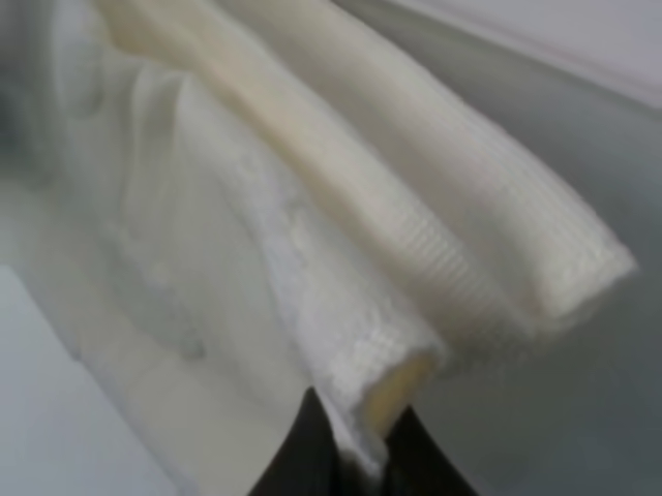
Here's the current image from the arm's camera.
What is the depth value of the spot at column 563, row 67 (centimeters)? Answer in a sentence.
The spot at column 563, row 67 appears at a camera distance of 17.2 centimeters.
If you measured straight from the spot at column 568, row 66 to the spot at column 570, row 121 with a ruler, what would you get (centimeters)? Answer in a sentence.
The straight-line distance between the spot at column 568, row 66 and the spot at column 570, row 121 is 1.5 centimeters.
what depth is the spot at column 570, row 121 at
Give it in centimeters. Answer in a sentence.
The depth of the spot at column 570, row 121 is 17.4 centimeters.
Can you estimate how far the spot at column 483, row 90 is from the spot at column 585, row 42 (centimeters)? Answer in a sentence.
The Euclidean distance from the spot at column 585, row 42 to the spot at column 483, row 90 measures 2.8 centimeters.
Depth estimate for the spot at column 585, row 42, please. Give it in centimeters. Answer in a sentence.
In camera coordinates, the spot at column 585, row 42 has a depth of 16.9 centimeters.
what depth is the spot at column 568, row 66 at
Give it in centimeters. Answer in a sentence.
The picture puts the spot at column 568, row 66 at a depth of 17.2 centimeters.
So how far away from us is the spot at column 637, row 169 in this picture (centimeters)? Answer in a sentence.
From the lens, the spot at column 637, row 169 is about 17.1 centimeters away.
